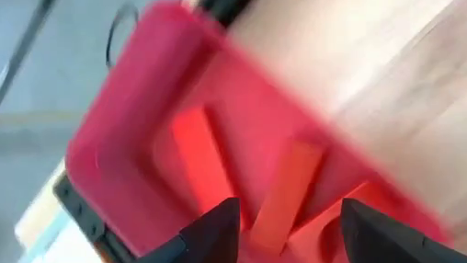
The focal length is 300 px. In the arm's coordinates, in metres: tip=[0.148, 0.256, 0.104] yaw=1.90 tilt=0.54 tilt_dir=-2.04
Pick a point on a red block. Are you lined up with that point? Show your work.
Red block: pixel (292, 181)
Where the gripper would land: (335, 192)
Offset right in the image ≈ -0.026 m
Offset up in the image ≈ 0.007 m
Image right, in the arm's axes = (cos(yaw), sin(yaw)) = (cos(1.90), sin(1.90)) = (-0.323, 0.946)
Image up, in the arm's axes = (-sin(yaw), cos(yaw)) = (-0.946, -0.323)
Move = offset right · image right + offset up · image up = -0.026 · (-0.323, 0.946) + 0.007 · (-0.946, -0.323) = (0.002, -0.027) m
New position = tip + move = (0.148, 0.256) + (0.002, -0.027) = (0.150, 0.229) m
Length of the move = √(0.002² + (-0.027)²) = 0.027 m
Lined up (within 0.02 m)? 0.027 ≥ 0.02, so no
